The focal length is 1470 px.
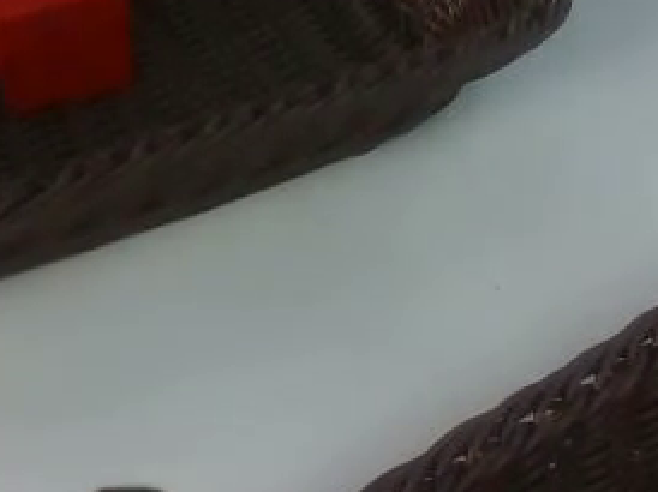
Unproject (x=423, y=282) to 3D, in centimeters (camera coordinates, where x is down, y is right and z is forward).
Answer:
(1.3, 3.3, 52.4)

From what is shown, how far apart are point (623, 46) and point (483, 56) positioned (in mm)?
116

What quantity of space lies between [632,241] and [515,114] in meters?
0.069

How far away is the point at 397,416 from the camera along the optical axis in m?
0.491

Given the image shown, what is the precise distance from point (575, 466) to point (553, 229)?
4.93 inches

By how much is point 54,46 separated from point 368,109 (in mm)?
113

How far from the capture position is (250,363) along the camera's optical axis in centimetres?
49.9

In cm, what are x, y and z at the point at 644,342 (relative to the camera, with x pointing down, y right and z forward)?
(2.7, 9.0, 44.2)

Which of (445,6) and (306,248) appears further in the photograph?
(445,6)

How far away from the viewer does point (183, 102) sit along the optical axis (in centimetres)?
54.4

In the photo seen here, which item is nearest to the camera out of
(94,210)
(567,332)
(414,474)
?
(414,474)

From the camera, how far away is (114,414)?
484 mm

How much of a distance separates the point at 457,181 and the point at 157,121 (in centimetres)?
11.3

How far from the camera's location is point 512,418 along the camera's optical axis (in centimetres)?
42.3

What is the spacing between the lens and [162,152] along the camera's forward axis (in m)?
0.464

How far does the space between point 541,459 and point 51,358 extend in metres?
0.168

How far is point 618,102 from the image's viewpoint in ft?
1.903

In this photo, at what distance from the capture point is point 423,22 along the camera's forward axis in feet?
1.870

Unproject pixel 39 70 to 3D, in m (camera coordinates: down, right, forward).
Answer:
(-0.063, -0.103, 0.517)

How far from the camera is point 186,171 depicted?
0.484 m

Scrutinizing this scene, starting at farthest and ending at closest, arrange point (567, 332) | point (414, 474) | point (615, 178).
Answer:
point (615, 178)
point (567, 332)
point (414, 474)

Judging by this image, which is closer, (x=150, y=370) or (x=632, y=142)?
(x=150, y=370)

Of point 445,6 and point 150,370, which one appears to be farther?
point 445,6
